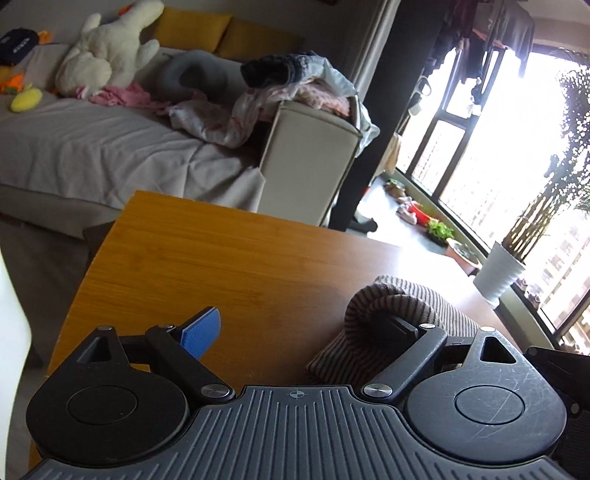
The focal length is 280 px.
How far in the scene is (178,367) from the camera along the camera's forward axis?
71mm

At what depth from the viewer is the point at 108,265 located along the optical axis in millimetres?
206

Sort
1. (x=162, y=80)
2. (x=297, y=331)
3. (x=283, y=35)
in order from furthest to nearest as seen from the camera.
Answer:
(x=283, y=35), (x=162, y=80), (x=297, y=331)

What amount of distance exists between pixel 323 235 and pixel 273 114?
17.79 inches

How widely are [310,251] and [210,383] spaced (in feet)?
0.933

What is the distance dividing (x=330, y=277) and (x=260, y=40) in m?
1.312

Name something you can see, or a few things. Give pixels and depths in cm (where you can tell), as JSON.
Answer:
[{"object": "orange wooden table", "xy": [207, 259], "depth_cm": 26.6}, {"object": "brown-and-cream striped knit garment", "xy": [413, 302]}]

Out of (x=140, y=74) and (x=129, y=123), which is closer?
(x=129, y=123)

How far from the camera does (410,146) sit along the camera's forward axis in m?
3.372

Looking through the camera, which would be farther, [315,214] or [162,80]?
[162,80]

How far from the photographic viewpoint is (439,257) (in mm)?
496

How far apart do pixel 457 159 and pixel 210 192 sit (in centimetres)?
275.7

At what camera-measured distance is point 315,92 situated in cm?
67.0

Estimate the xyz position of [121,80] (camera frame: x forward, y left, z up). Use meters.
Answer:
(0.847, 0.737, 0.691)

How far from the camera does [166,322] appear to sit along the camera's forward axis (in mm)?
189

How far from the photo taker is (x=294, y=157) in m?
0.709

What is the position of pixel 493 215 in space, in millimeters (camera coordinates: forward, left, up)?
(2037, -1806, 255)

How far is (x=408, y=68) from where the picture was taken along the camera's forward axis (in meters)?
1.020
